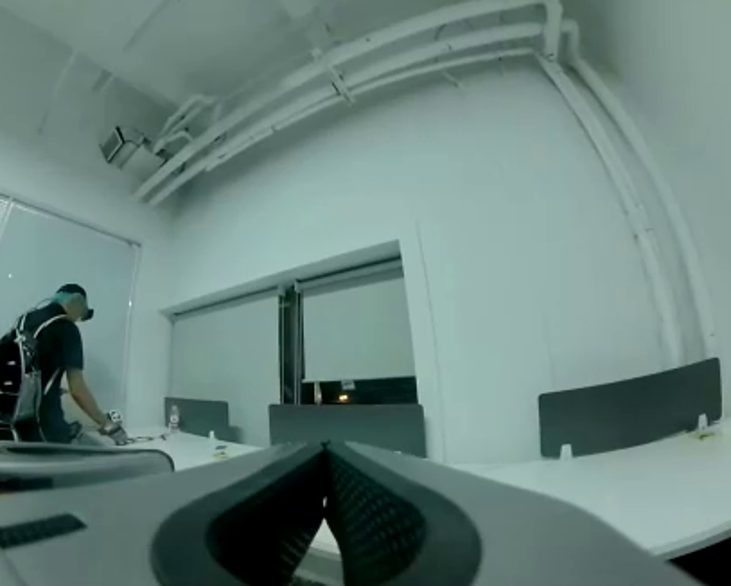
(1) In this picture, how far from the camera is the point at x=430, y=453? Report lengths in mm. Digits only.
Solution: 1007
(2) Which object, the point at x=300, y=297 or the point at x=496, y=403, has more distance to the camera?
Solution: point at x=300, y=297
(3) Checking: how far is the point at x=338, y=144 from my camera right now? Report lengths in mm. Digits only.
Solution: 1659
(4) From where this photo was taken, how far away is the point at x=516, y=306? Report lengths in mm. Digits only.
Solution: 1069
(5) how far past the point at x=381, y=434 is the point at x=246, y=407, depth-wise
Report lengths in mm. Digits only.
Solution: 525
